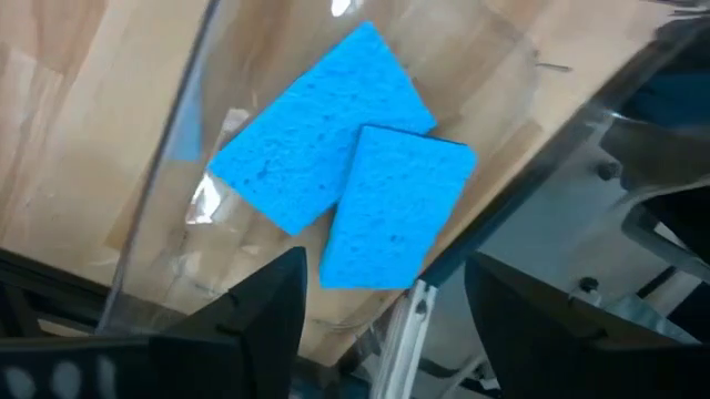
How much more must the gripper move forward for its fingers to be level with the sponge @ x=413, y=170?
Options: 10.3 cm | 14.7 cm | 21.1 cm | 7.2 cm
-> 10.3 cm
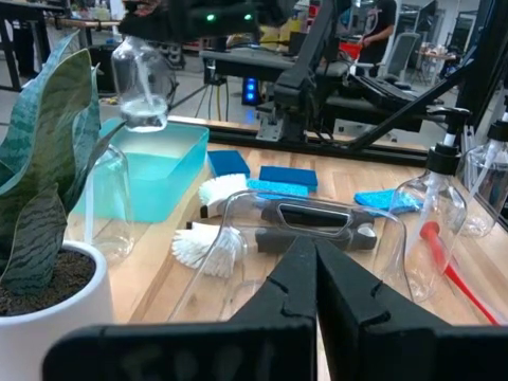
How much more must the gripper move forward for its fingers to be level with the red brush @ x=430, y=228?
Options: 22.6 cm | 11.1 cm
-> 22.6 cm
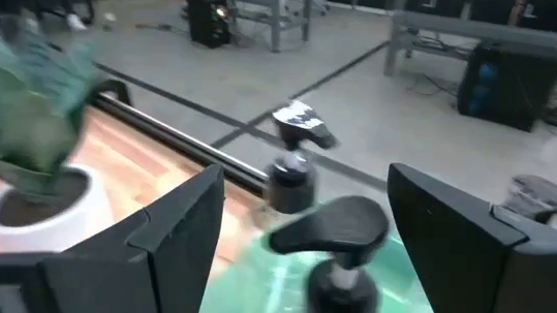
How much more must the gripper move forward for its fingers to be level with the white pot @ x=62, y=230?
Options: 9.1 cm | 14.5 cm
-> 14.5 cm
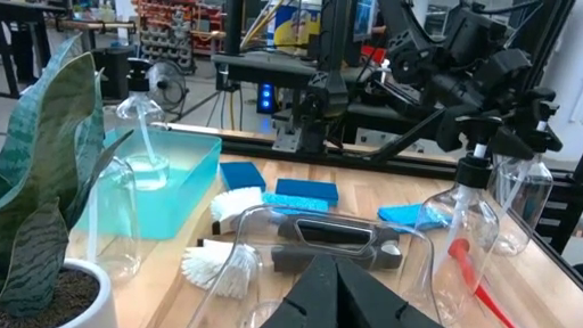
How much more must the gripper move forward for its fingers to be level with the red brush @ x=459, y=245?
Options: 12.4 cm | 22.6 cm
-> 22.6 cm
